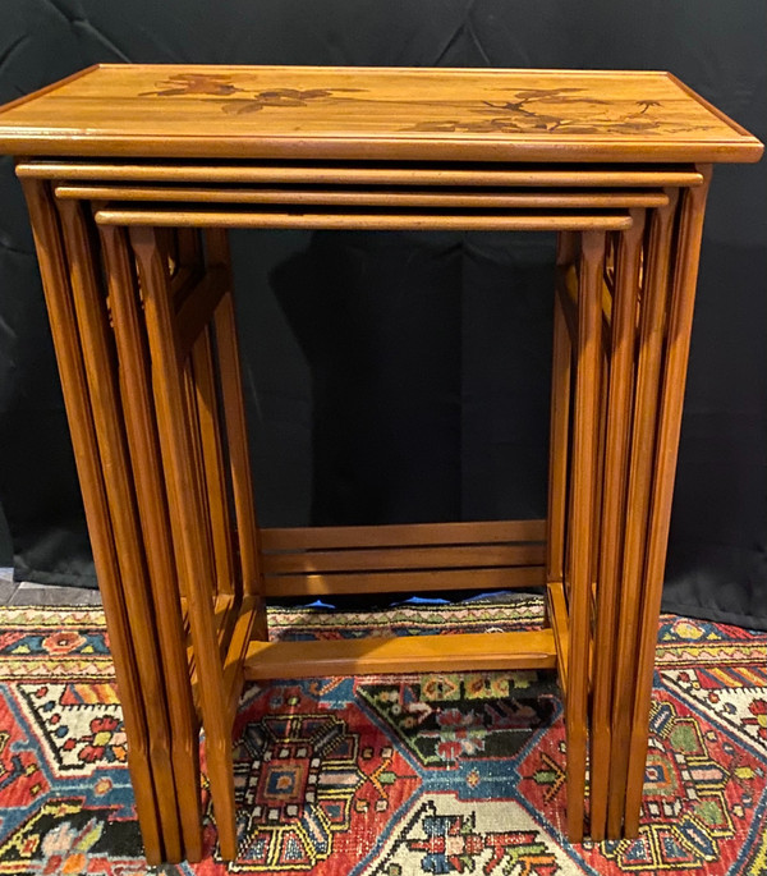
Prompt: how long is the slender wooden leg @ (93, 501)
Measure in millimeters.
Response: approximately 630mm

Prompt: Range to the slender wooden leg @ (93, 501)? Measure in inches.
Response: approximately 50in

